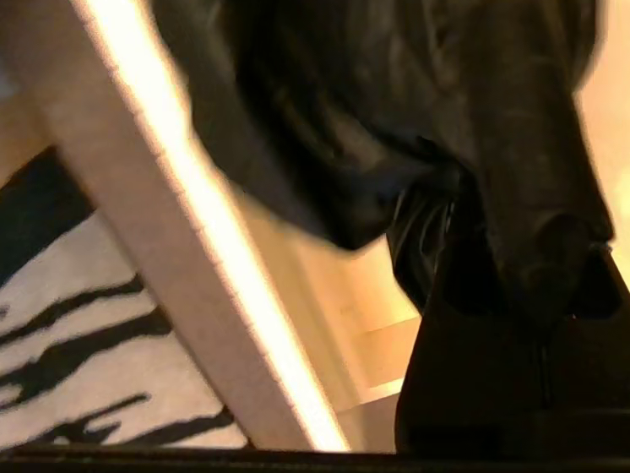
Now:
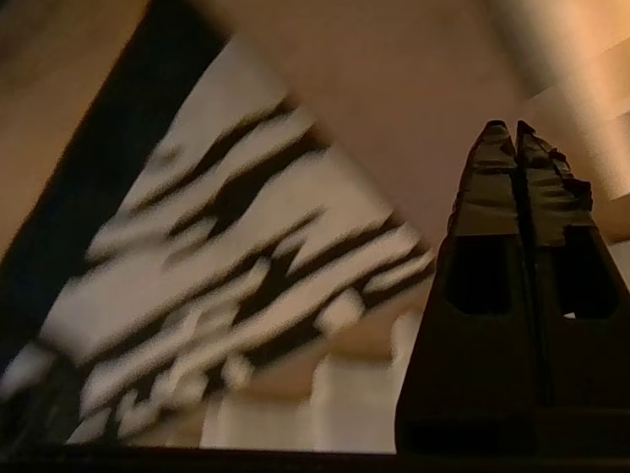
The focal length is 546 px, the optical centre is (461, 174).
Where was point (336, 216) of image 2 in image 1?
[160, 404]
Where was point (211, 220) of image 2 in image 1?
[17, 386]
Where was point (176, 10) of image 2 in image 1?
[48, 181]
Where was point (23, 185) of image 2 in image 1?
out of view
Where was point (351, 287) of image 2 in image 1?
out of view
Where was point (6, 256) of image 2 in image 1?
out of view
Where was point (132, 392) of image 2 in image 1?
out of view
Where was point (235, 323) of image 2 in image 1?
out of view
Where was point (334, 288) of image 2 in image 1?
out of view
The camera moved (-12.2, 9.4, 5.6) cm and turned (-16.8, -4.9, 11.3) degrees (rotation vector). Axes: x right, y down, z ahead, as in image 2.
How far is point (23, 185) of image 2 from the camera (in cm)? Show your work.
In image 1: out of view, so can't triangulate
Depth: about 68.1 cm
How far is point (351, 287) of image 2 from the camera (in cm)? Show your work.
In image 1: out of view, so can't triangulate
Depth: about 91.2 cm
